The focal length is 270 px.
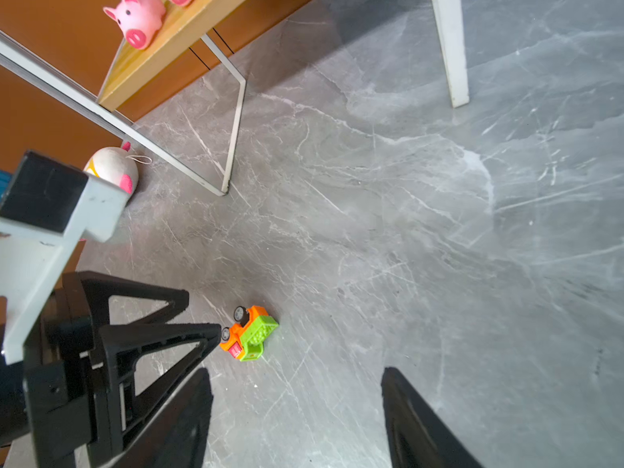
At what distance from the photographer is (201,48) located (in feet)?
1.76

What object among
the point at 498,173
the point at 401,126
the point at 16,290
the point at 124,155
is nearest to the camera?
the point at 16,290

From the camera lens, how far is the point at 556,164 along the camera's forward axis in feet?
0.61

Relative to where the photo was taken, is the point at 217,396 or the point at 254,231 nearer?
the point at 217,396

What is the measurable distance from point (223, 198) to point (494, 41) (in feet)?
1.07

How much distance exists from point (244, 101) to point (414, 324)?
1.263 ft

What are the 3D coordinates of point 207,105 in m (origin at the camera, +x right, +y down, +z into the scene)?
(-0.193, -0.220, 0.482)

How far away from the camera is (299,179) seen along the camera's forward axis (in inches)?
11.87

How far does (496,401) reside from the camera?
0.16m

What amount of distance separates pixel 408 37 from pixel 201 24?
0.22 meters

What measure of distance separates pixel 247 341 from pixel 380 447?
12.3 cm

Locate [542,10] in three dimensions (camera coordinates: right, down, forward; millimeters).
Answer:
(186, -168, 226)

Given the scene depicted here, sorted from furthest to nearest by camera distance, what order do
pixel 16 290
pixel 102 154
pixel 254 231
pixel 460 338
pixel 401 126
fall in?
pixel 102 154 > pixel 254 231 > pixel 401 126 > pixel 460 338 > pixel 16 290

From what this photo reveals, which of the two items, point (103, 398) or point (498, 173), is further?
point (498, 173)

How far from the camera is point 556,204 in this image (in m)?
0.18

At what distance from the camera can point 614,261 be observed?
6.28 inches

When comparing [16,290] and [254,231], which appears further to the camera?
[254,231]

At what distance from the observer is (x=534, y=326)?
0.546 feet

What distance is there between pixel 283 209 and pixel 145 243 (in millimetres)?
281

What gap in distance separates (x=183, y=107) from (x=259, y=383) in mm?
519

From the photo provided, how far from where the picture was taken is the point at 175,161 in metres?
0.30

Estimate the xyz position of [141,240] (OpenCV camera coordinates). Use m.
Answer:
(-0.291, 0.009, 0.441)

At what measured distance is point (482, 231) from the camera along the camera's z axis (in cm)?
19.6
